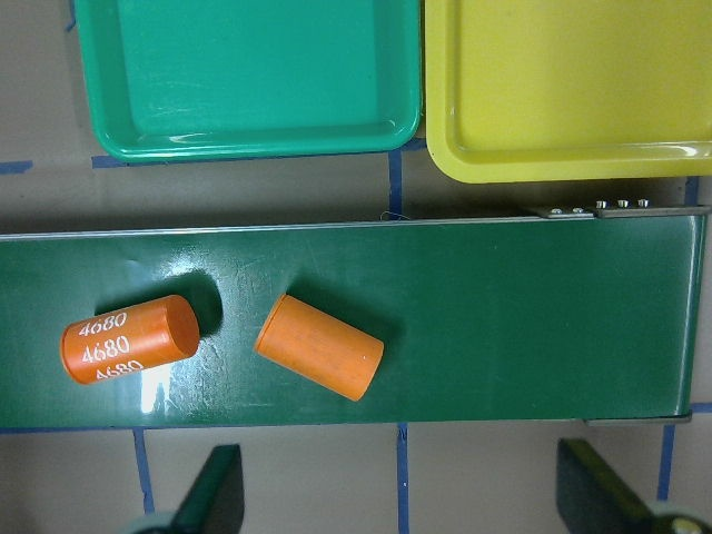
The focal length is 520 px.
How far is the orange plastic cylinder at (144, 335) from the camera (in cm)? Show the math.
True size ≈ 9.5 cm
Endpoints: (61, 359), (196, 321)
Size in the image = √((196 − 61)² + (359 − 321)²) = 140 px
Depth = focal length × true size / size in the image = 520 × 9.5 / 140 = 35.3 cm
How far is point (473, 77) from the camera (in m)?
0.40
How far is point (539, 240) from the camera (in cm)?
35.9
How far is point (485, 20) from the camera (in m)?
0.39
